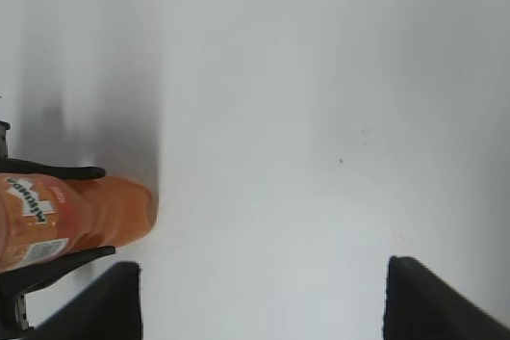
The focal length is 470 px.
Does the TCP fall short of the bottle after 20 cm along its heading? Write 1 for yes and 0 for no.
0
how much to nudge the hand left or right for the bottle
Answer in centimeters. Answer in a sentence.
The lateral shift required before the jaws line up with the bottle is 13.0 cm to the left.
